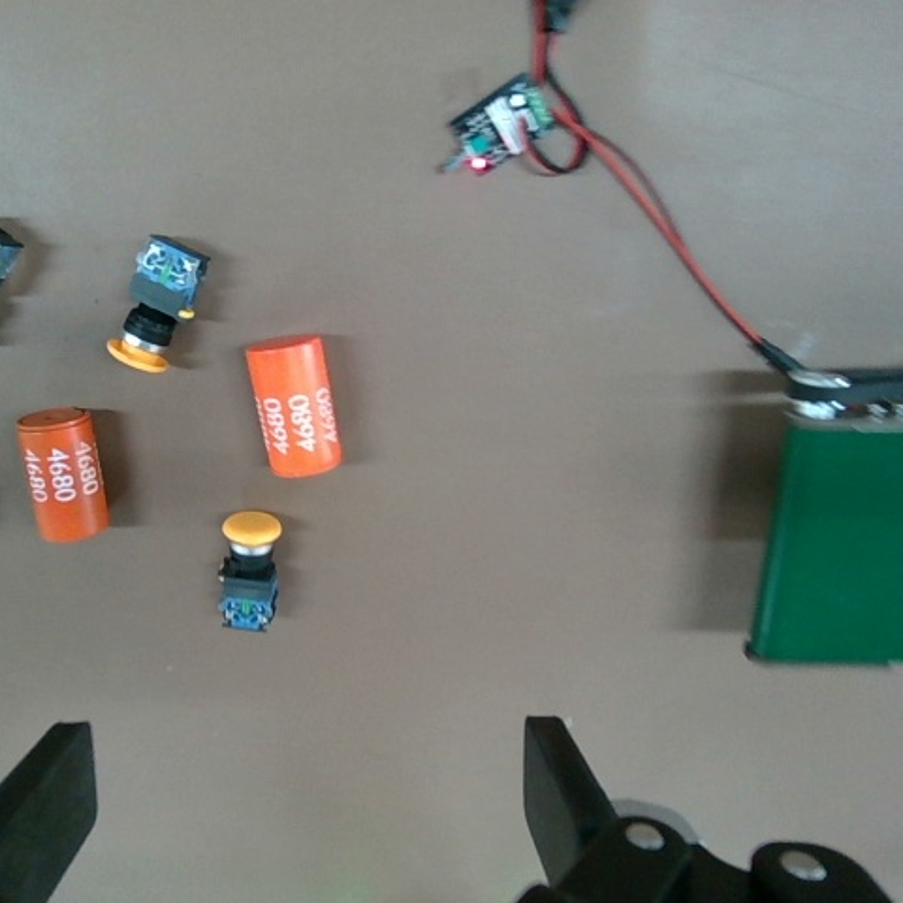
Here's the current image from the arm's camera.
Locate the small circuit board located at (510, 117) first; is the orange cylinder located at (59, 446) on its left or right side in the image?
left
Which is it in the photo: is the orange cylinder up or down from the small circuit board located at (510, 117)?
down
